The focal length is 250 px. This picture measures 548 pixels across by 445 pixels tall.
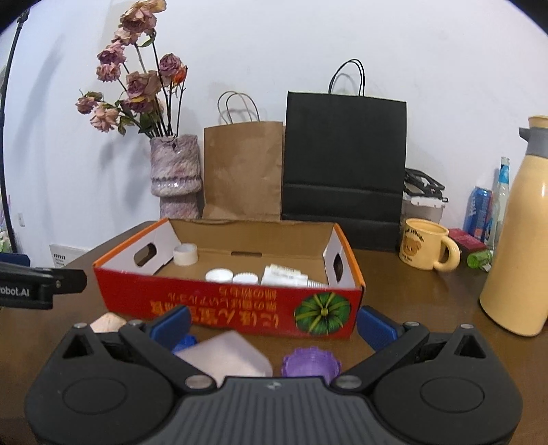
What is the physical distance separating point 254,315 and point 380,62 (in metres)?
0.64

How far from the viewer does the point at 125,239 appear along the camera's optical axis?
56.4 centimetres

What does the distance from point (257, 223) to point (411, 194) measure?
324 millimetres

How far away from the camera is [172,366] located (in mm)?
61

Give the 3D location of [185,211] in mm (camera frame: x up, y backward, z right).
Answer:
(91, -610, -225)

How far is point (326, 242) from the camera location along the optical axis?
1.526 feet

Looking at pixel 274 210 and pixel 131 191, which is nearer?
pixel 274 210

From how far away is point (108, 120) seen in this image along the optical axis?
17.37 inches

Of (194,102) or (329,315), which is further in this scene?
(194,102)

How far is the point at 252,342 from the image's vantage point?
268 mm

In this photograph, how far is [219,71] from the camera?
546mm

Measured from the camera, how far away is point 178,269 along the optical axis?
42.2cm

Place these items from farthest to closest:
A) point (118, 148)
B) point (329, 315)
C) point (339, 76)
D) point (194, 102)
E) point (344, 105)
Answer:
point (118, 148) > point (194, 102) > point (339, 76) > point (344, 105) > point (329, 315)

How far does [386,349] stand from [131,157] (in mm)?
851

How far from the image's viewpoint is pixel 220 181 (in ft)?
1.97

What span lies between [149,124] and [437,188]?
0.70 meters

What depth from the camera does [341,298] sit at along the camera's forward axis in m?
0.25

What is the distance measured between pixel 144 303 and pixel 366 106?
521 mm

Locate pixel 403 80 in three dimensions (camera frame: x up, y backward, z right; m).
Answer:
(0.417, -0.473, 0.319)

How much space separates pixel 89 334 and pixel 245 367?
0.14 meters

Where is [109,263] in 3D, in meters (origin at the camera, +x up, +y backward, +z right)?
(-0.021, -0.297, -0.229)

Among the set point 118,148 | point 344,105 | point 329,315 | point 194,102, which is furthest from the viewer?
point 118,148

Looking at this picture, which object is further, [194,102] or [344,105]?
[194,102]
